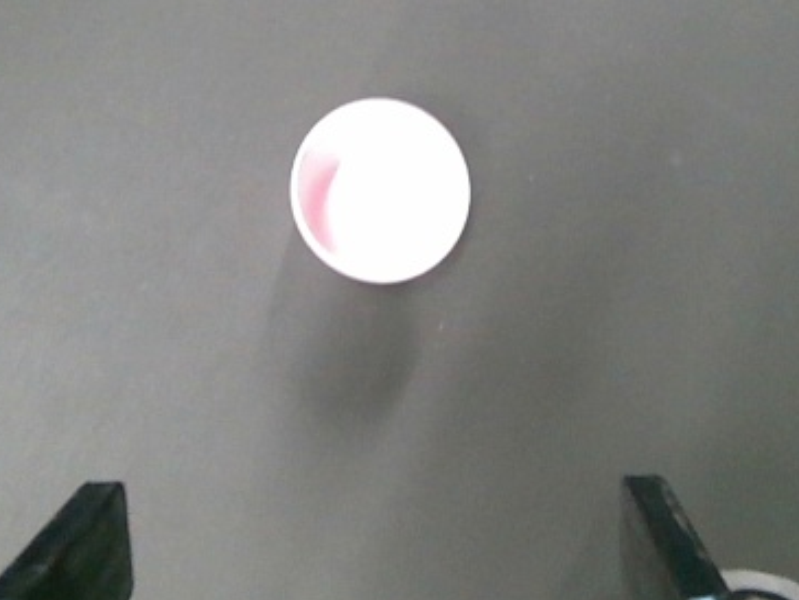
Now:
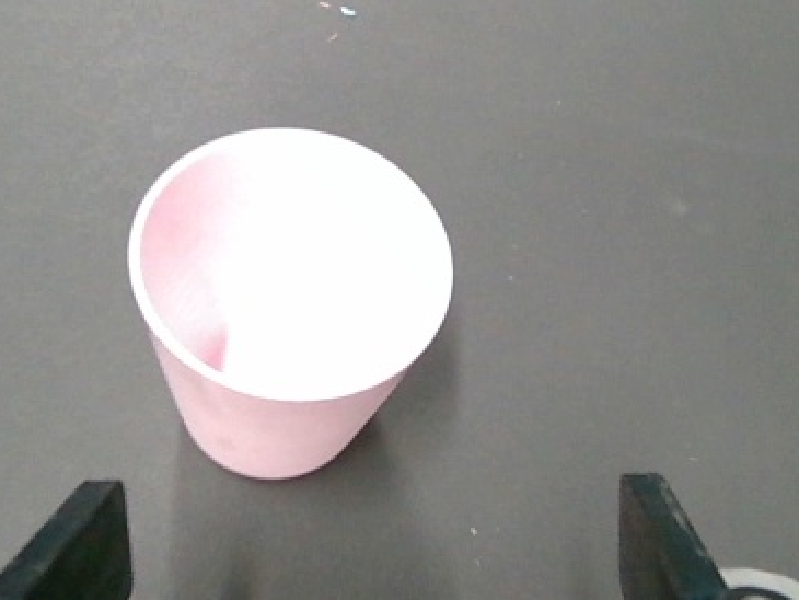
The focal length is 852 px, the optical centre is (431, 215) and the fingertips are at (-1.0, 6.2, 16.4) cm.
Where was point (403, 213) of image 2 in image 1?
[443, 162]
